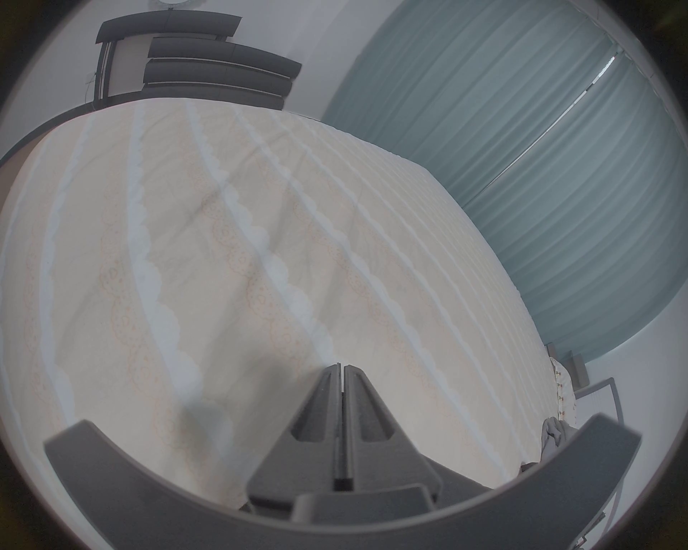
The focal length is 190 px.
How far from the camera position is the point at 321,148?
293 millimetres

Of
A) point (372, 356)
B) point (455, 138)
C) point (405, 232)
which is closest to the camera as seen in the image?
point (372, 356)

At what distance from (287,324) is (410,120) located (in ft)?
5.626

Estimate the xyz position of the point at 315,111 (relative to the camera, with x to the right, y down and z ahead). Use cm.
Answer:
(-29.3, -167.9, 151.3)

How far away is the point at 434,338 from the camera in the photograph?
0.181 m

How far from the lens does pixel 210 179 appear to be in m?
0.134

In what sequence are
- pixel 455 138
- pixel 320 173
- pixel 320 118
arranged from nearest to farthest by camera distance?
pixel 320 173, pixel 455 138, pixel 320 118

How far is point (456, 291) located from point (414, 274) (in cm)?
10.8

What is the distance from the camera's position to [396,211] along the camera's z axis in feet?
0.976

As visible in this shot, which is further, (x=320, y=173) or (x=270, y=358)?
(x=320, y=173)

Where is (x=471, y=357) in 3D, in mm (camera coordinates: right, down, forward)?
(168, 110, 202)

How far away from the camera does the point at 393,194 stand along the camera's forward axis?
33.8 centimetres

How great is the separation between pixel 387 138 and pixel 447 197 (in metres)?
0.925

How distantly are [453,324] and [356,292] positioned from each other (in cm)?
15.4

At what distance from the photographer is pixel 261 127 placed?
0.228 metres

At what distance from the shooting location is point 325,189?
21.8 centimetres

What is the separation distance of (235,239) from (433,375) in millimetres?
206

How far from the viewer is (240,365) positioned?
0.278 feet

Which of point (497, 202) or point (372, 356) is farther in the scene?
point (497, 202)

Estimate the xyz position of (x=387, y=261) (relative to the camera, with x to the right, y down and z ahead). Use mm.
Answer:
(48, -14, 203)

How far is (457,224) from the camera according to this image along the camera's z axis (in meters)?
0.566

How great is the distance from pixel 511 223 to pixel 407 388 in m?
1.420
